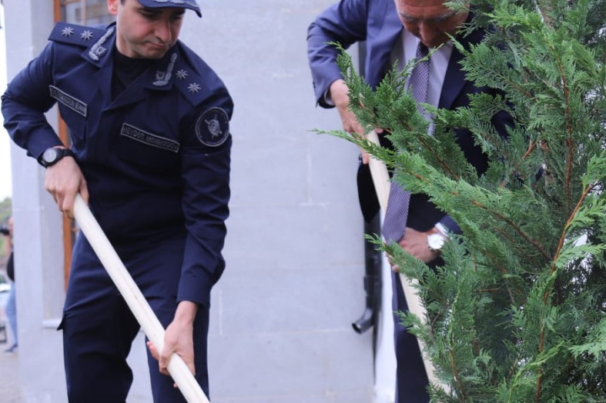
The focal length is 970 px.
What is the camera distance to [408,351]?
11.4 feet

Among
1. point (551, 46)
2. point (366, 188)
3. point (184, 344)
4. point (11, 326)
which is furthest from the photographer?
point (11, 326)

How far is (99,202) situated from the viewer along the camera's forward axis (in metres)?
3.36

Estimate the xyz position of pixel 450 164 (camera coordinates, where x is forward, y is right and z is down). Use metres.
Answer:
(2.08, 0.32, -0.08)

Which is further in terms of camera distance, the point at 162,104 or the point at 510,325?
the point at 162,104

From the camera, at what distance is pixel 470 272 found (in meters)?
1.90

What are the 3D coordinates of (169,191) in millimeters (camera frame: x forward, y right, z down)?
(3367, -454, -35)

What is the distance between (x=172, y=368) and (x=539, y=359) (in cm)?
142

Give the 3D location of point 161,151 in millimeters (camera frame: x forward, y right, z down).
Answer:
(3268, -468, -166)

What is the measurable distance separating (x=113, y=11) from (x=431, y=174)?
1.74 m

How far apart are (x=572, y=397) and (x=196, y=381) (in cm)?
147

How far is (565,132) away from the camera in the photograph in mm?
1881

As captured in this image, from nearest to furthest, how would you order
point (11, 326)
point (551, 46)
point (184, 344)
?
1. point (551, 46)
2. point (184, 344)
3. point (11, 326)

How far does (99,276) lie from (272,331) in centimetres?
381

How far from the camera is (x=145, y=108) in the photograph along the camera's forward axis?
10.6ft

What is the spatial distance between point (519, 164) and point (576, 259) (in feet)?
0.81

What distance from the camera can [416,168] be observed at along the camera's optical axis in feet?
6.15

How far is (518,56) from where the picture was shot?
2.00 metres

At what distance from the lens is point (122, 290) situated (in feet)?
9.85

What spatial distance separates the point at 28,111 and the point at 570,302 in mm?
2315

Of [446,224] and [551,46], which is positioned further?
[446,224]

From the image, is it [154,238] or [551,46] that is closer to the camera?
[551,46]

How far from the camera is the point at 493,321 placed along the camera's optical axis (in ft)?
6.52
